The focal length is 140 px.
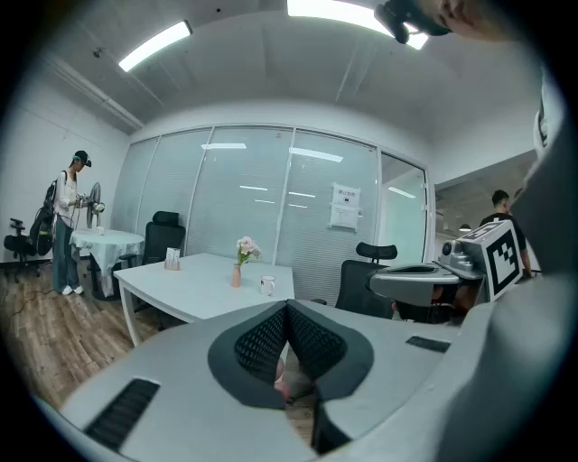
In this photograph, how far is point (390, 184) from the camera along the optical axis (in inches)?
59.97

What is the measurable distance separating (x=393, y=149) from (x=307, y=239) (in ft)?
5.908

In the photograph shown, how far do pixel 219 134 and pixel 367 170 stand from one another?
6.479 ft

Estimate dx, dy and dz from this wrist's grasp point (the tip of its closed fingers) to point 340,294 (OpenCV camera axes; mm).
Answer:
(414, 484, 935)

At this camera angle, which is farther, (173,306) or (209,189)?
(209,189)

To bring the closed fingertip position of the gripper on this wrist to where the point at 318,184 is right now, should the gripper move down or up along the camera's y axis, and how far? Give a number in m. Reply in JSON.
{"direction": "up", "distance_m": 0.576}

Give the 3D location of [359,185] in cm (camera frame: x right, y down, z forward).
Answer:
(83.7, -54.2, 147.9)

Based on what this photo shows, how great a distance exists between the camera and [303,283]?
144.8cm

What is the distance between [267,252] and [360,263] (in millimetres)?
927

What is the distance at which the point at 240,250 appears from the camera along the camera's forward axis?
0.740m

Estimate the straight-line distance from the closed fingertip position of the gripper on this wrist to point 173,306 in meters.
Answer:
0.621

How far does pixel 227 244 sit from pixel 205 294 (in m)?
0.934

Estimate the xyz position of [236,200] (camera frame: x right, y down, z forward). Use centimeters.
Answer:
(-60.5, -34.0, 146.6)

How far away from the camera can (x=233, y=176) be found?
58.06 inches

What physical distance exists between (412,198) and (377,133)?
1058 millimetres

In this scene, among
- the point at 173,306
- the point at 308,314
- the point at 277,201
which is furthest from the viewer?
the point at 277,201

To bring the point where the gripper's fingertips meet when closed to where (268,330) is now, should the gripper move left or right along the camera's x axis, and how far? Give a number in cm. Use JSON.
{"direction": "left", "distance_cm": 2.1}

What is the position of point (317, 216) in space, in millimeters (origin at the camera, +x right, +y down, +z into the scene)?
(304, -160, 1469)

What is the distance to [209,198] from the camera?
147.0 centimetres

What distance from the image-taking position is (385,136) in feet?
4.972

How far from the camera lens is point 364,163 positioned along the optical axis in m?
1.489

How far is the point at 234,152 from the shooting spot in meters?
1.484

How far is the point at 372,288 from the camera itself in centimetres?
13.6

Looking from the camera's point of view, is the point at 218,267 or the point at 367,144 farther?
the point at 367,144

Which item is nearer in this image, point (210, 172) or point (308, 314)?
point (308, 314)

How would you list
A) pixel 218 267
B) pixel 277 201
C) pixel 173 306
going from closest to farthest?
1. pixel 173 306
2. pixel 218 267
3. pixel 277 201

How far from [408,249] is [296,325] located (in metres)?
2.166
